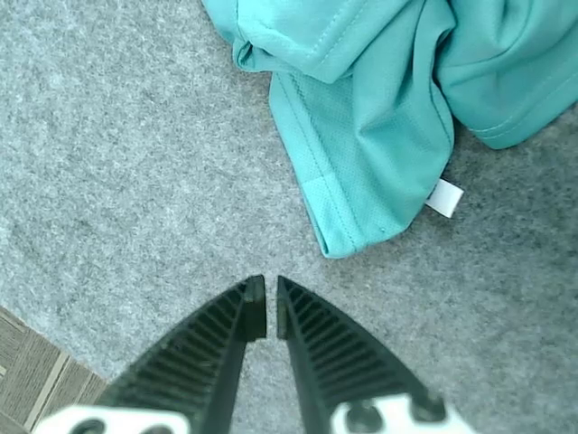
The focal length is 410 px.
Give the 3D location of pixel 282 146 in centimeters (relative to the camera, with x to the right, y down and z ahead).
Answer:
(-0.3, -3.7, 20.7)

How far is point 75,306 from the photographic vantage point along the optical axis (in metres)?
0.243

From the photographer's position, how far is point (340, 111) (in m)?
0.194

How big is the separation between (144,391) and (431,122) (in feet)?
0.479

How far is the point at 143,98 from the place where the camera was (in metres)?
0.219

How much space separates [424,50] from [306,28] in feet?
0.149

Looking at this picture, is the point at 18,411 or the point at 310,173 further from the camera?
the point at 18,411

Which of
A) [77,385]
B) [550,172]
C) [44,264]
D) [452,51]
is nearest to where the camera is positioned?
[452,51]

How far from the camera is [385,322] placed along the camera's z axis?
0.680ft

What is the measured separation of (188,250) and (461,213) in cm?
14.2

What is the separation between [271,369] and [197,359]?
139mm

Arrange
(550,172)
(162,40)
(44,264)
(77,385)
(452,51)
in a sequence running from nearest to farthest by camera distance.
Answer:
1. (452,51)
2. (550,172)
3. (162,40)
4. (44,264)
5. (77,385)

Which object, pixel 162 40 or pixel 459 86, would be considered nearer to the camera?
pixel 459 86

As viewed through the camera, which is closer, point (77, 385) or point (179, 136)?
point (179, 136)

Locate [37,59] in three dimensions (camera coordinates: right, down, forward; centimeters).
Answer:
(-14.0, -8.9, 22.8)

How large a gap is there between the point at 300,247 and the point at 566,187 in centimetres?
12.5

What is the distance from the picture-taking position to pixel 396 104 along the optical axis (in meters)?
0.175

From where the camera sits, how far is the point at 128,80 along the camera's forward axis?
219 millimetres

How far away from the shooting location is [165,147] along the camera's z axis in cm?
22.0

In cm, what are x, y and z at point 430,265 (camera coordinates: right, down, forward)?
(7.0, 2.3, 19.9)

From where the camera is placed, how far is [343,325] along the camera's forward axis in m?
0.108

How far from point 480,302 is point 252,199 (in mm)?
123

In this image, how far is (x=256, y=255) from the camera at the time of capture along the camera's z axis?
21.7 cm
